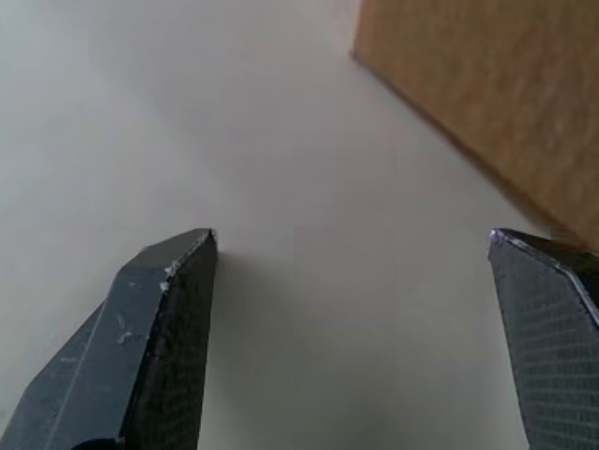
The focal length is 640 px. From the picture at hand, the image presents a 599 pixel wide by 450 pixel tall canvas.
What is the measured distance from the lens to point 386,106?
0.388 feet

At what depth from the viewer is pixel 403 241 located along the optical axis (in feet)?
0.358

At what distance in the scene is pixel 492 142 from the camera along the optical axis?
106 millimetres

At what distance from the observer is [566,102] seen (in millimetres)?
86

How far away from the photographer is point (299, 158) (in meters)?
0.114

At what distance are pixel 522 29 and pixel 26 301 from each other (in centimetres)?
8.4

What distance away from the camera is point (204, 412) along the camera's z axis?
3.75 inches

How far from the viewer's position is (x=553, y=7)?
0.252 feet

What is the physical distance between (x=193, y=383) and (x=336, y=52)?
0.071 meters

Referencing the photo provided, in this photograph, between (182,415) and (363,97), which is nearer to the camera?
(182,415)

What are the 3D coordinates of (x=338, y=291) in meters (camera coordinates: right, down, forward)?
(0.006, 0.011, 0.105)

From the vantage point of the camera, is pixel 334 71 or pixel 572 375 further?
pixel 334 71

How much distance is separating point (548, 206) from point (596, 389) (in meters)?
0.044

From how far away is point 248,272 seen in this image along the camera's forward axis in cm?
10.5

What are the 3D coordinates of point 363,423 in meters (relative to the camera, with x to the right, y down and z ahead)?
(0.010, 0.030, 0.096)

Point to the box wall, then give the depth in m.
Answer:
(583, 8), 0.074 m

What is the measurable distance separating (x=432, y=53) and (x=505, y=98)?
15 mm

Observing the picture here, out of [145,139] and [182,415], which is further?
[145,139]
